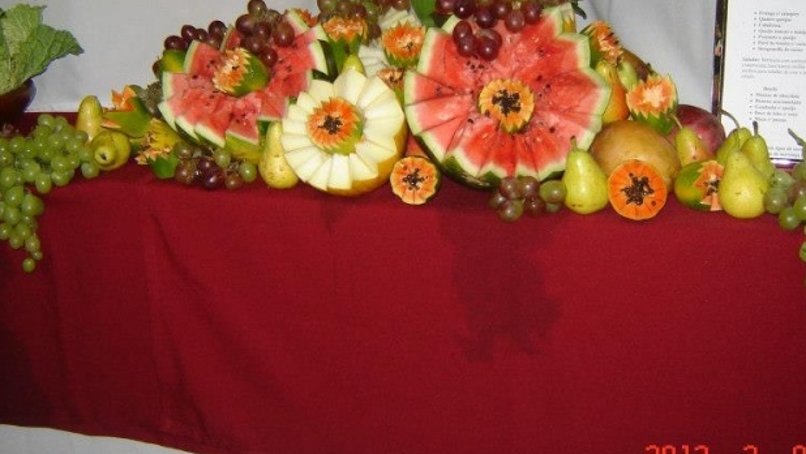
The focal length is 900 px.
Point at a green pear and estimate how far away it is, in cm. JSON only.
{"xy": [584, 183], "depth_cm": 108.9}
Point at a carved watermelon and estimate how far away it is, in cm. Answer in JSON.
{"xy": [505, 102], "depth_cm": 111.0}
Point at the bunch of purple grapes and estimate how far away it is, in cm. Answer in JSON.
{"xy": [494, 9], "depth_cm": 116.2}
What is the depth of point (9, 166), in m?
1.292
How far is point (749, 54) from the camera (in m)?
1.222
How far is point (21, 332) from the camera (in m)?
1.386
